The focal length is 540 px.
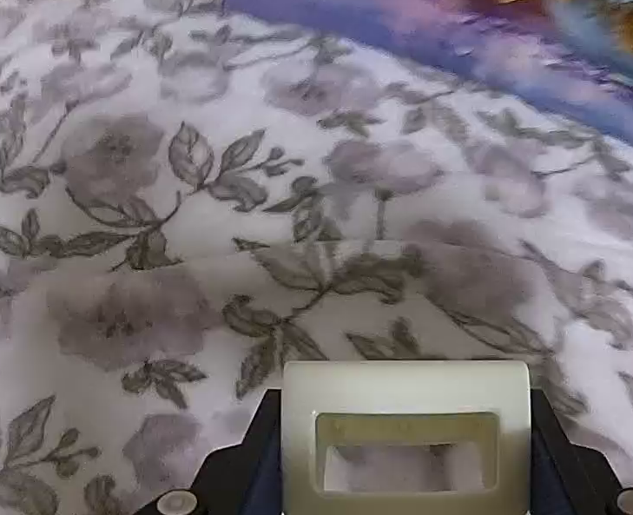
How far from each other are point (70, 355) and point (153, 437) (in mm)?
56

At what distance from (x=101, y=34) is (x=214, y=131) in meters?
0.15

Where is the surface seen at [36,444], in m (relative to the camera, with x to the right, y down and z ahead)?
(-0.125, 0.079, 0.201)

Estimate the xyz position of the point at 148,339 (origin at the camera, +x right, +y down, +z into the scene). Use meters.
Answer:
(-0.077, 0.036, 0.234)

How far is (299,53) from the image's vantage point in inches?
13.85

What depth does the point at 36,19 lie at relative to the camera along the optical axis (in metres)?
0.37

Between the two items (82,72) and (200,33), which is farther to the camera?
(200,33)

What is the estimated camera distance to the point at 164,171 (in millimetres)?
287

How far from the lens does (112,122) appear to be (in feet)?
1.00

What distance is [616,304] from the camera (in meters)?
0.26

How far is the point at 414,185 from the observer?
0.29m

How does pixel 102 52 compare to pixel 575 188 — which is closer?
pixel 575 188

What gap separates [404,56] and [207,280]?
223 mm

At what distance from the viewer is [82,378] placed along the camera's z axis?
220 millimetres

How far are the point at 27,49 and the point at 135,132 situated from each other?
0.488ft

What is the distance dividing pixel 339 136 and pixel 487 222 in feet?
0.33

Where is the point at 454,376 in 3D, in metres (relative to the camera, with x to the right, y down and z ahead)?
(0.027, 0.024, 0.102)

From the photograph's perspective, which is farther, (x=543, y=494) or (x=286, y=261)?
(x=286, y=261)

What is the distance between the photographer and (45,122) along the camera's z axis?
304 millimetres

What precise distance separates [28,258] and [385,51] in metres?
0.27

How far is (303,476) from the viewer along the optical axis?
0.331ft

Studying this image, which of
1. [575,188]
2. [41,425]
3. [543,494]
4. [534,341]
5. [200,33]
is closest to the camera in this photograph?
[543,494]

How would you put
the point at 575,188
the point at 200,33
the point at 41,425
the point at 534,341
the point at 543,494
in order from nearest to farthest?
the point at 543,494
the point at 41,425
the point at 534,341
the point at 575,188
the point at 200,33
